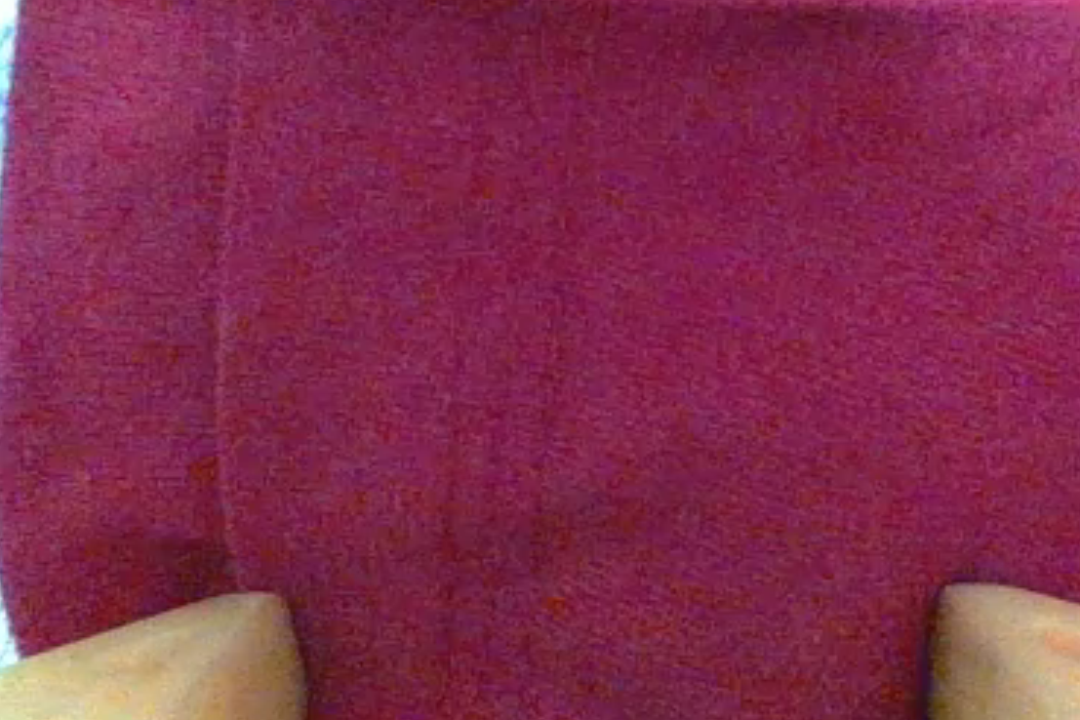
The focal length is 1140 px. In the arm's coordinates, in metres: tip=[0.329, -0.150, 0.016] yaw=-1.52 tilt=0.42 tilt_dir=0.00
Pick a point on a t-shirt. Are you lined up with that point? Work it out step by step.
T-shirt: at (762, 83)
Where the gripper would land: (608, 641)
Gap right in the picture ≈ 0.013 m
Gap up in the picture ≈ 0.045 m
Picture right, in the arm's axes = (cos(yaw), sin(yaw)) = (cos(-1.52), sin(-1.52)) = (0.051, -0.999)
Picture up, in the arm's axes = (-sin(yaw), cos(yaw)) = (0.999, 0.051)
Move = gap right · picture right + gap up · picture up = 0.013 · (0.051, -0.999) + 0.045 · (0.999, 0.051) = (0.046, -0.011) m
Goal = tip + move = (0.329, -0.150) + (0.046, -0.011) = (0.375, -0.161) m
Length of the move = √(0.046² + (-0.011)²) = 0.047 m
Lined up (within 0.02 m)? 0.047 ≥ 0.02, so no
